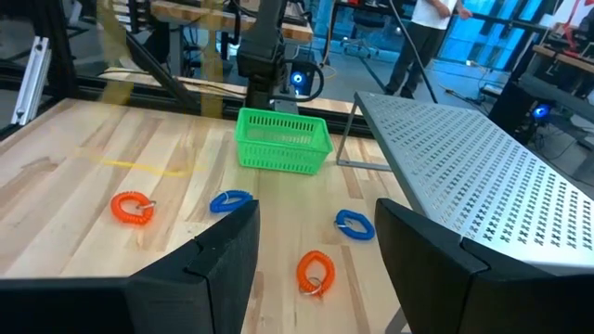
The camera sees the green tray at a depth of 55.9 centimeters.
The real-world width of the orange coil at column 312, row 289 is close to 4.3 centimeters.
